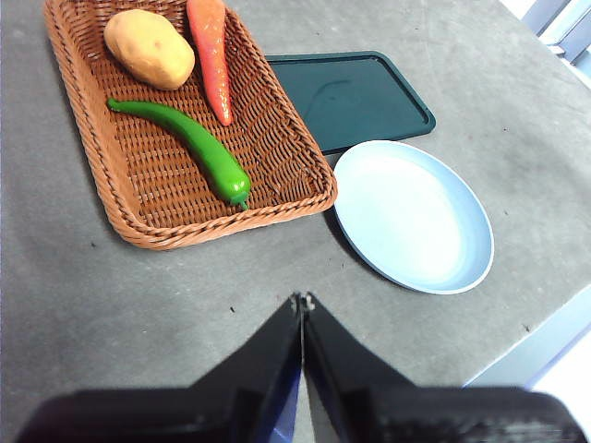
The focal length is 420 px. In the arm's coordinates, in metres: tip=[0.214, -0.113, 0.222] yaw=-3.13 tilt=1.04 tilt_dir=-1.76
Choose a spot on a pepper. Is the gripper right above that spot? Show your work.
Pepper: pixel (228, 180)
Where the gripper would land: (209, 435)
Error right in the picture ≈ -0.015 m, after correcting for the viewing angle (in raw pixels, the point is right of the landing spot)
Error up in the picture ≈ 0.190 m
Picture right, in the arm's axes = (cos(yaw), sin(yaw)) = (cos(-3.13), sin(-3.13)) = (-1.000, -0.012)
Picture up, in the arm's axes = (-sin(yaw), cos(yaw)) = (0.012, -1.000)
Move = error right * picture right + error up * picture up = -0.015 * (-1.000, -0.012) + 0.190 * (0.012, -1.000) = (0.017, -0.190) m
Goal = tip + move = (0.214, -0.113) + (0.017, -0.190) = (0.231, -0.303) m
Distance to move = sqrt(0.017^2 + (-0.190)^2) = 0.191 m
Lined up (within 0.02 m)? 0.191 >= 0.02, so no
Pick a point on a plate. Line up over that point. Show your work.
Plate: pixel (409, 216)
Where the gripper would land: (209, 435)
Error right in the picture ≈ 0.195 m
Error up in the picture ≈ 0.232 m
Picture right, in the arm's axes = (cos(yaw), sin(yaw)) = (cos(-3.13), sin(-3.13)) = (-1.000, -0.012)
Picture up, in the arm's axes = (-sin(yaw), cos(yaw)) = (0.012, -1.000)
Move = error right * picture right + error up * picture up = 0.195 * (-1.000, -0.012) + 0.232 * (0.012, -1.000) = (-0.192, -0.234) m
Goal = tip + move = (0.214, -0.113) + (-0.192, -0.234) = (0.022, -0.347) m
Distance to move = sqrt((-0.192)^2 + (-0.234)^2) = 0.303 m
Lined up before the move (within 0.02 m)? 0.303 >= 0.02, so no
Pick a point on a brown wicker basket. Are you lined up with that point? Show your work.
Brown wicker basket: pixel (161, 205)
Where the gripper would land: (209, 435)
Error right in the picture ≈ -0.066 m
Error up in the picture ≈ 0.174 m
Picture right, in the arm's axes = (cos(yaw), sin(yaw)) = (cos(-3.13), sin(-3.13)) = (-1.000, -0.012)
Picture up, in the arm's axes = (-sin(yaw), cos(yaw)) = (0.012, -1.000)
Move = error right * picture right + error up * picture up = -0.066 * (-1.000, -0.012) + 0.174 * (0.012, -1.000) = (0.068, -0.173) m
Goal = tip + move = (0.214, -0.113) + (0.068, -0.173) = (0.282, -0.286) m
Distance to move = sqrt(0.068^2 + (-0.173)^2) = 0.186 m
Lined up (within 0.02 m)? 0.186 >= 0.02, so no
